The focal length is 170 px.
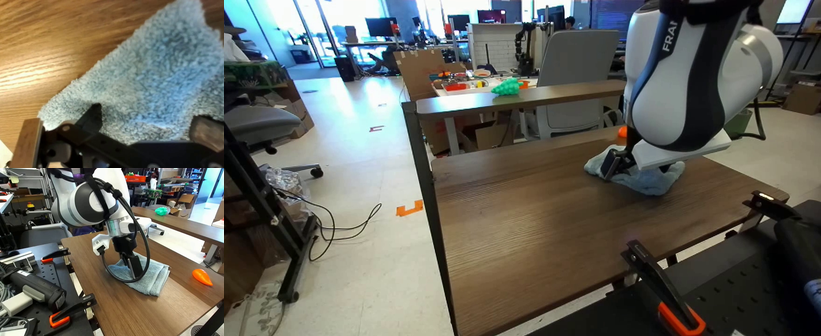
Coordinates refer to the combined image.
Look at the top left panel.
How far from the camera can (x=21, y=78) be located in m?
0.163

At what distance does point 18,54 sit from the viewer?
0.148 m

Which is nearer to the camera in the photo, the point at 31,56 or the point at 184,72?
the point at 184,72

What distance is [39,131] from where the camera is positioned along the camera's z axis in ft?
0.334

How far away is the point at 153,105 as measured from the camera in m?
0.125

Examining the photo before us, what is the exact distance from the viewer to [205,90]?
116 mm

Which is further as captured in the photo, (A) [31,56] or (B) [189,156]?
(A) [31,56]

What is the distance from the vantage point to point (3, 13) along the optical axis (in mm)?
130

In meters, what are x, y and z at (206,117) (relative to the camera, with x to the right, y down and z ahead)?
(0.067, 0.024, 0.120)

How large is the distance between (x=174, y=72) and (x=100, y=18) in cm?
6.0

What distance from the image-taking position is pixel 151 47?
10.8 centimetres

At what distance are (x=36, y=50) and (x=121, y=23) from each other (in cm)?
7.5

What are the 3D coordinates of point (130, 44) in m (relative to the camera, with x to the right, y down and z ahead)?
(0.012, -0.026, 0.114)

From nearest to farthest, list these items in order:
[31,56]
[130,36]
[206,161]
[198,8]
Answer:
[206,161] < [198,8] < [130,36] < [31,56]

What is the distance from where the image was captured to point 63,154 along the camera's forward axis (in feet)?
0.312

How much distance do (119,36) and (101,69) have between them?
0.091ft

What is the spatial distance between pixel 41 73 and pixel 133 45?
0.088 metres
